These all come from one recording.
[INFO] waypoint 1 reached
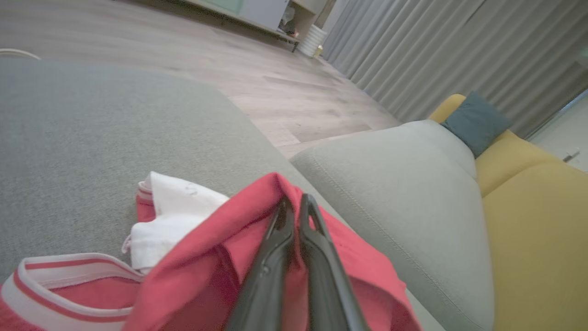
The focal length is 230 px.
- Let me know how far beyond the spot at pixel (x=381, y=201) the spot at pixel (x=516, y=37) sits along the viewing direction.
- 1.85 m
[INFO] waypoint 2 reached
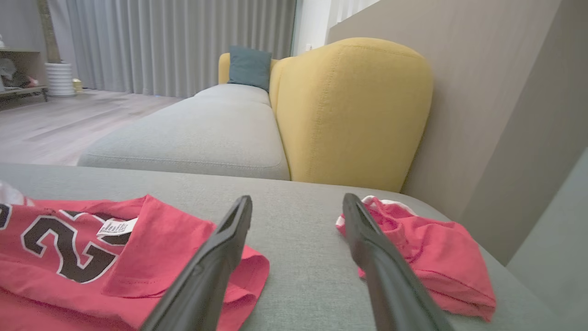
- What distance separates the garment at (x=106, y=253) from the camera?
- 0.21 m
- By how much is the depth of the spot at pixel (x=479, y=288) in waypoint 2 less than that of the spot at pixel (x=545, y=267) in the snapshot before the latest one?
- 0.27 m
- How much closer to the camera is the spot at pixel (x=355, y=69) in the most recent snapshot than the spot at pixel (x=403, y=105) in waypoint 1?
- 2.72 m
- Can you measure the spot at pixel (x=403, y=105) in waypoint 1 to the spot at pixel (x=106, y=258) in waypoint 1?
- 3.68 m
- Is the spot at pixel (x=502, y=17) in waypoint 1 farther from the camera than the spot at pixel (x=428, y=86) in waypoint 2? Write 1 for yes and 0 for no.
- 1
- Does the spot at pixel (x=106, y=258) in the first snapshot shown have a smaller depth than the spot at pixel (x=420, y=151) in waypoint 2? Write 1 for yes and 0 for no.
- 1
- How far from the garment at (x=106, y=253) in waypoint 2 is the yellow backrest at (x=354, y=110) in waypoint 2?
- 0.50 m
